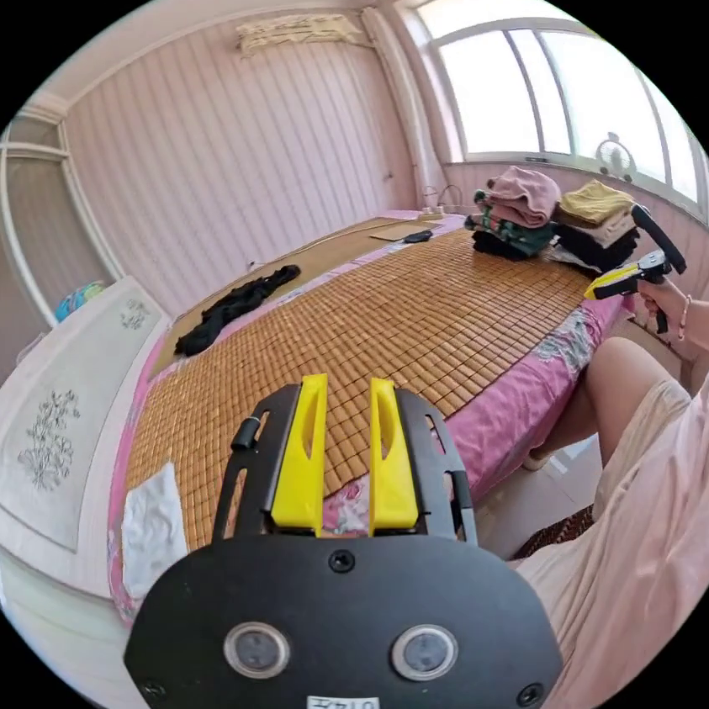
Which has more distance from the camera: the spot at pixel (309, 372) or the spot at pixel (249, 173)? spot at pixel (249, 173)
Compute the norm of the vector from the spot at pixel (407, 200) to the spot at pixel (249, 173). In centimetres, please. 180.1
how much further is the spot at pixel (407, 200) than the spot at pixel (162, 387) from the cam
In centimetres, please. 148.8
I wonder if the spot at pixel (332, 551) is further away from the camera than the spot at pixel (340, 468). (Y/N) N.
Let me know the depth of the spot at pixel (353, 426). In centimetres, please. 54.4
